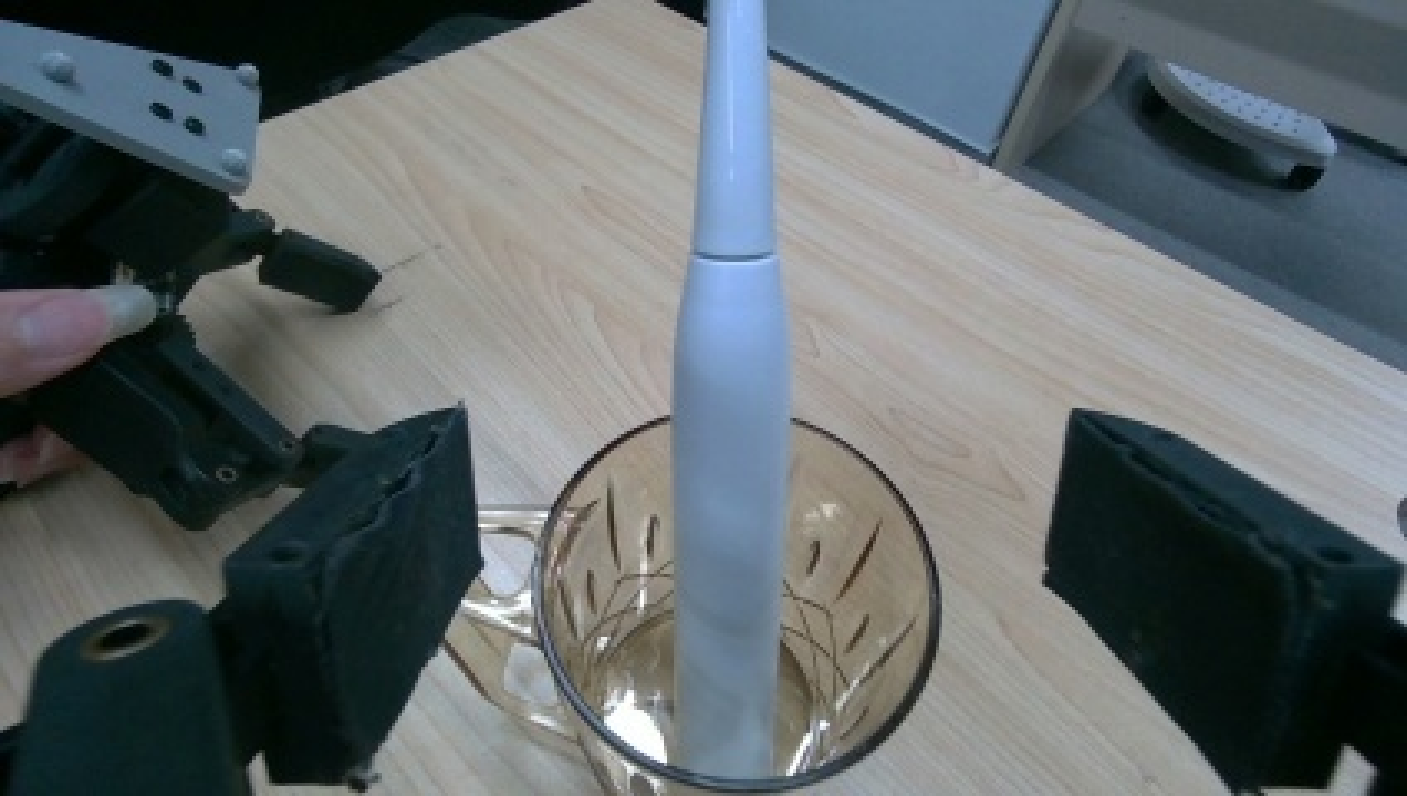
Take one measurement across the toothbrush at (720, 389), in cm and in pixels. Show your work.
Physical span ≈ 2.1 cm
Endpoints: (675, 389), (788, 389)
Apparent span = 788 - 675 = 113 px
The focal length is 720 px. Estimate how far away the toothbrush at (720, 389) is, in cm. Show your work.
Depth = focal length · physical span / apparent span = 720 · 2.1 / 113 = 13.4 cm
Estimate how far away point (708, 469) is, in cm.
14.0
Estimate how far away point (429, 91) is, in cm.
41.8
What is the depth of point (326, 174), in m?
0.365
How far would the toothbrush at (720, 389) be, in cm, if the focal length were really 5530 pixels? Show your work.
Depth = focal length · physical span / apparent span = 5530 · 2.1 / 113 = 102.8 cm
